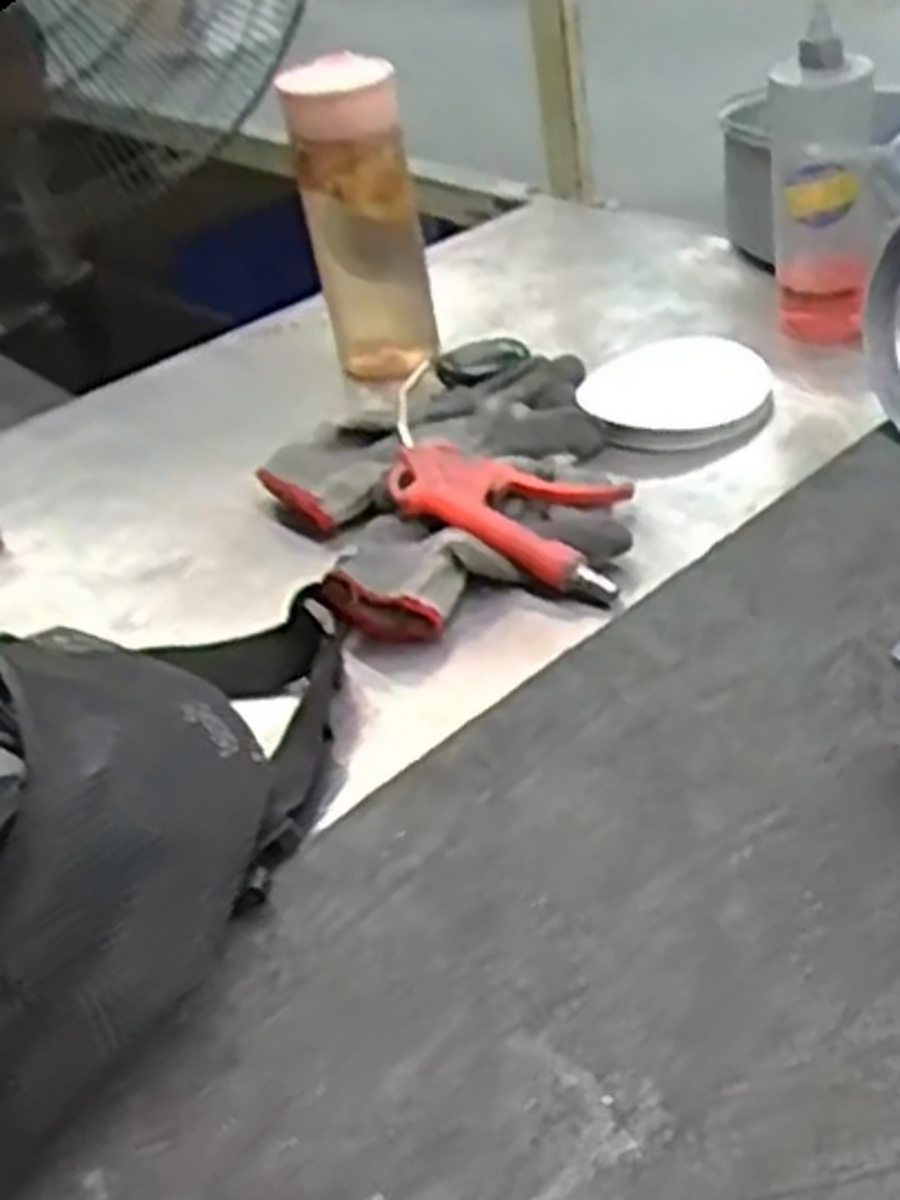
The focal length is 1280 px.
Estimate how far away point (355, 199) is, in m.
0.799
